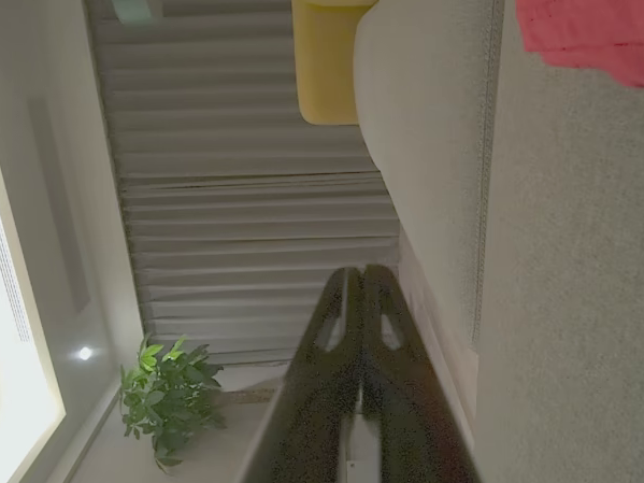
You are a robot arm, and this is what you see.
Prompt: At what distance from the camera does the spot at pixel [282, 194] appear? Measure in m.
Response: 3.94 metres

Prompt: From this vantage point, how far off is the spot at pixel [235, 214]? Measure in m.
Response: 4.01 metres

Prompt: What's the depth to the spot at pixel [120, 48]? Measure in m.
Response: 3.62 metres

